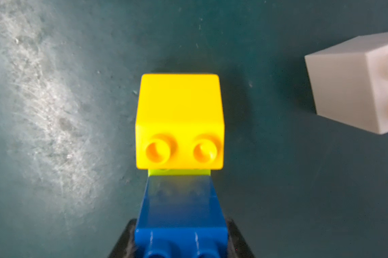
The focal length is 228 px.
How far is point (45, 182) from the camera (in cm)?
12.2
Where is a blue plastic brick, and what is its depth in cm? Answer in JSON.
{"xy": [179, 242], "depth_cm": 7.7}
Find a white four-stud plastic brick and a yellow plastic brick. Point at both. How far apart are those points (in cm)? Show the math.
White four-stud plastic brick: pixel (378, 81), depth ~ 8.9 cm
Yellow plastic brick: pixel (179, 116), depth ~ 9.3 cm
Difference in the image plane ~ 7.9 cm
Depth difference = 9.3 - 8.9 = 0.4 cm
Total distance = sqrt(difference in the image plane**2 + depth difference**2) = sqrt(7.9**2 + 0.4**2) = 7.9 cm
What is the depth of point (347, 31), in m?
0.126
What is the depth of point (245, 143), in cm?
12.9
